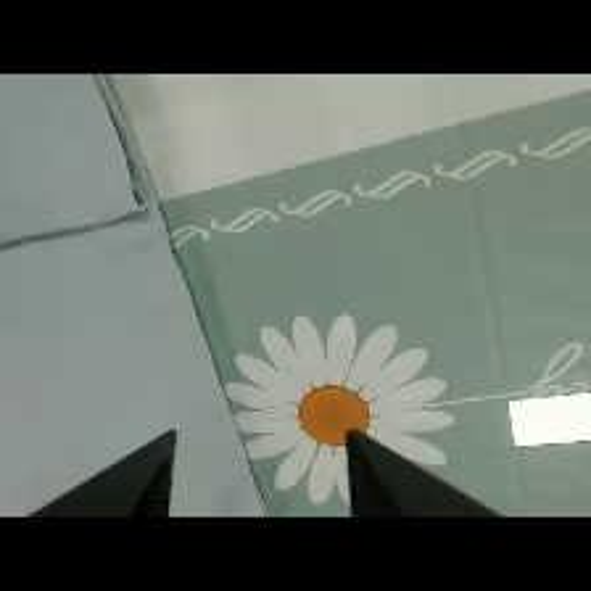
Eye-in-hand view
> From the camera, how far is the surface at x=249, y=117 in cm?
27.8 centimetres
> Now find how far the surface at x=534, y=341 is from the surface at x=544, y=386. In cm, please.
2.7 centimetres
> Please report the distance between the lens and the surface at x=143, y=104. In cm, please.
28.4 centimetres
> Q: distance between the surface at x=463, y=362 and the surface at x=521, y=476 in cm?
8.0 centimetres
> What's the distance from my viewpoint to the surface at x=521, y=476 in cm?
33.8 centimetres
